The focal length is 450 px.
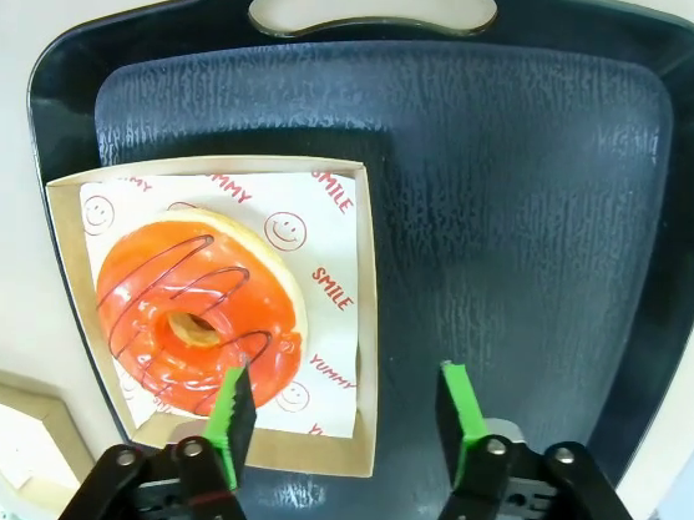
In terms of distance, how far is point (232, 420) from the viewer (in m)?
0.110

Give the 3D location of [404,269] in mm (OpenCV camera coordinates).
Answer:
(24, 4, 186)

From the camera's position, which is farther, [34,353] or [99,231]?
[34,353]

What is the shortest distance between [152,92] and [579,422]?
0.866 ft

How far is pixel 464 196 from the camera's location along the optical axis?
0.170m

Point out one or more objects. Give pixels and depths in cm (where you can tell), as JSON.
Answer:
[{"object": "black tray", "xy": [522, 202], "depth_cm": 16.8}, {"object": "paper-lined box", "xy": [353, 327], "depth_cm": 17.6}, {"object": "glossy red-iced donut", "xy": [199, 322]}]

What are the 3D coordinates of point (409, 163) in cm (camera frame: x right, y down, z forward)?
(2.4, -3.6, 16.8)

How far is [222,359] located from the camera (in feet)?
0.562

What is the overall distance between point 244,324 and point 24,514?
520 mm

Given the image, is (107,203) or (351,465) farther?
(351,465)

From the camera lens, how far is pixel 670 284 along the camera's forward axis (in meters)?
0.163

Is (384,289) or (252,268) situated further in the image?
(384,289)

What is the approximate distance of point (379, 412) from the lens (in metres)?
0.220

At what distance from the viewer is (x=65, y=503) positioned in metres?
0.314

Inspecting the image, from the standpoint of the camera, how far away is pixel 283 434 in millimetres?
207

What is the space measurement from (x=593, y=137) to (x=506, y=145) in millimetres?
37

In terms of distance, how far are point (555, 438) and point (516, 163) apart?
154mm

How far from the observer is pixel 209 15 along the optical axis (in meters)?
0.137
